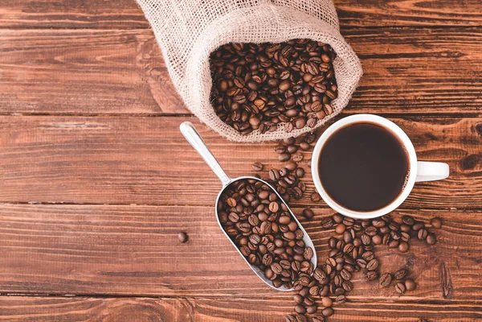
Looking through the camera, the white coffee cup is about 578 mm away.
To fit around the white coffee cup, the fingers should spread 84 mm.
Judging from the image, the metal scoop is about 173 mm long.
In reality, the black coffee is 77 mm wide.
